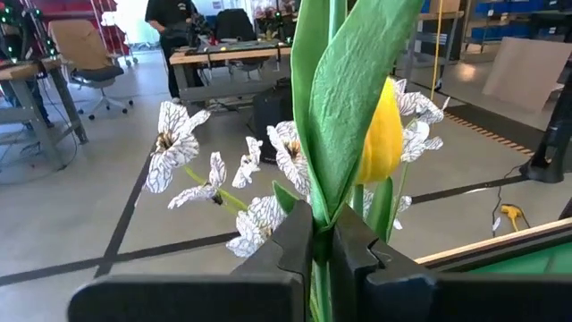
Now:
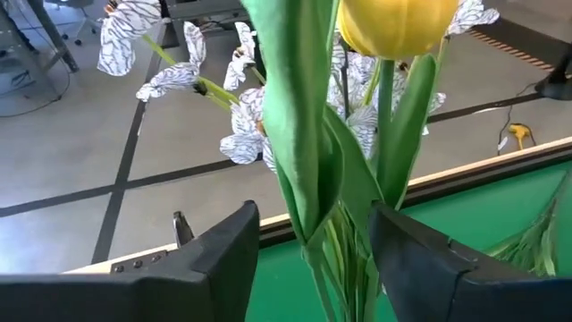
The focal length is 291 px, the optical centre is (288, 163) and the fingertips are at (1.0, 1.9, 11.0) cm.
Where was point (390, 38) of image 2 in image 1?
[361, 175]
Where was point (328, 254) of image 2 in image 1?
out of view
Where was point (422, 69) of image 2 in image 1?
[383, 186]
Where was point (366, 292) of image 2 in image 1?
out of view
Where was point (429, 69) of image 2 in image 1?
[388, 187]
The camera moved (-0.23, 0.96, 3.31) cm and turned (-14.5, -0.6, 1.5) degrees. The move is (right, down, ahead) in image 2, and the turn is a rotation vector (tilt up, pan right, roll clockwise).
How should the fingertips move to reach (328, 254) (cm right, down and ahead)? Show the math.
Same point in image 1: out of view, so can't triangulate
Depth by eye: about 13.6 cm
Right of the camera = (x - centre x) * depth / focal length = (328 - 288) * 13.6 / 291 = 1.9 cm
Down from the camera = (y - centre y) * depth / focal length = (254 - 163) * 13.6 / 291 = 4.3 cm
From the fingertips = (right, down, depth) - fingertips = (1.9, 4.3, 13.6) - (1.0, 1.9, 11.0) = (0.9, 2.4, 2.6) cm
Would the fingertips close on that exact spot? no
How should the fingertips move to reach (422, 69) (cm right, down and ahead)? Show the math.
Same point in image 1: (383, 186)
Lens distortion: small
With the camera's turn undone = (383, 186) rotated by (14.5, 0.6, -1.5) degrees = (387, 109)
Disparity in y = 109 - 69 = 40 px
Pixels from centre = 109 - 163 = -54 px
Depth = (focal length * move down - pixels from centre * move ahead) / disparity = (291 * 0.96 - (-54) * 3.31) / 40 = (279.36 - (-178.74)) / 40 = 458.1 / 40 = 11.5 cm
Right of the camera = (x - centre x) * depth / focal length = (422 - 288) * 11.5 / 291 = 5.3 cm
Down from the camera = (y - centre y) * depth / focal length = (69 - 163) * 11.5 / 291 = -3.7 cm
From the fingertips = (right, down, depth) - fingertips = (5.3, -3.7, 11.5) - (1.0, 1.9, 11.0) = (4.3, -5.6, 0.5) cm
Would the fingertips close on that exact spot? no
